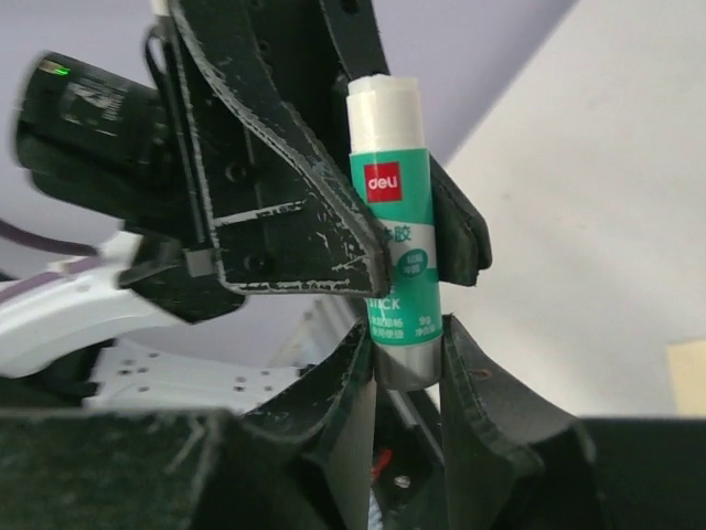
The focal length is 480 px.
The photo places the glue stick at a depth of 0.11 m.
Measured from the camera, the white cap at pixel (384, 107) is 0.11 m away.
